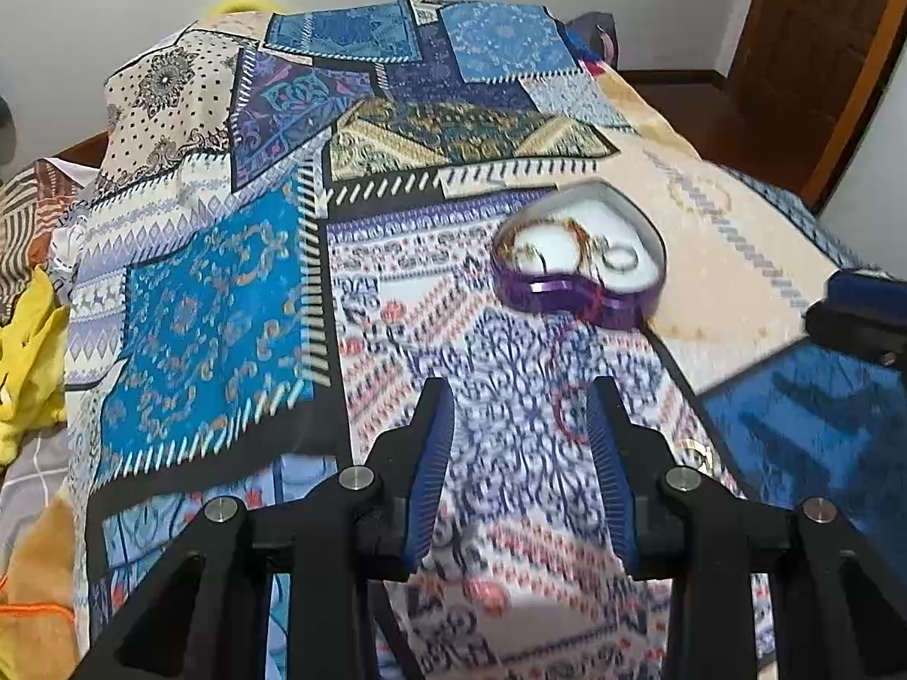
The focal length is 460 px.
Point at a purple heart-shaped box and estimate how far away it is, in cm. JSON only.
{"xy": [582, 272], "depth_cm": 24.4}
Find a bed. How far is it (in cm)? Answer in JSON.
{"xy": [220, 272], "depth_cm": 27.5}
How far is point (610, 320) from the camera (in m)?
0.26
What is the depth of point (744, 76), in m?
1.88
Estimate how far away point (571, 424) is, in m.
0.22
